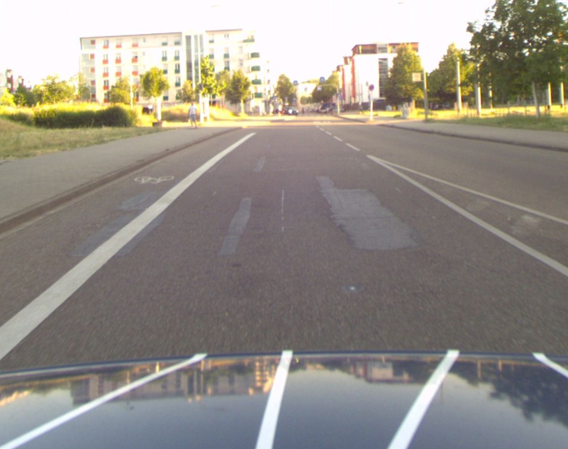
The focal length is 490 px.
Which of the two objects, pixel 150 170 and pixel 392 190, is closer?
pixel 392 190

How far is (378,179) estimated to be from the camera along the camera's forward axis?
9.94m

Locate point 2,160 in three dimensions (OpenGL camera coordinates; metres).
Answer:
(-7.85, 1.85, -13.77)

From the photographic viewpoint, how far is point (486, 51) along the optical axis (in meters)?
24.8

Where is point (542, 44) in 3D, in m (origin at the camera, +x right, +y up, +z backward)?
(13.42, 9.19, -23.73)

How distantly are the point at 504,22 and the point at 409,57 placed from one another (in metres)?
42.0

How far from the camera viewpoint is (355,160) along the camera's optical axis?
527 inches

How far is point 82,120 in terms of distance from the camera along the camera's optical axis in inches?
1275

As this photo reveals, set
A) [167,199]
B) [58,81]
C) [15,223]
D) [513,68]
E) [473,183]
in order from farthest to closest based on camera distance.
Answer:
1. [58,81]
2. [513,68]
3. [473,183]
4. [167,199]
5. [15,223]

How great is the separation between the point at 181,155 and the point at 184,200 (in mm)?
7442

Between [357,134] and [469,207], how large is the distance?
17706 millimetres

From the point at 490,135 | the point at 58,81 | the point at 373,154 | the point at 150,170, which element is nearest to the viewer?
the point at 150,170

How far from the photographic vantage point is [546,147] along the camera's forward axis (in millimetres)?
15164

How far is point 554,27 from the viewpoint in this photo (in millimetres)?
22099

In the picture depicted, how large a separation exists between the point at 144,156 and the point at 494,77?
22162mm

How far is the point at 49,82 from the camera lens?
65.9m

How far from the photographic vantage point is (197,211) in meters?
7.80

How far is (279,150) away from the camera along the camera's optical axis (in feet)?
55.5

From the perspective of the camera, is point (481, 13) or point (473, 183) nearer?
point (473, 183)

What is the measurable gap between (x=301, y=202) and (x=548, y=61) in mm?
20606

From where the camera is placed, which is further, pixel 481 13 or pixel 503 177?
pixel 481 13

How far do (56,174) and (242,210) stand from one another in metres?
5.62

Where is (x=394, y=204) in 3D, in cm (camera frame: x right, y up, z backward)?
(173, 35, -778)
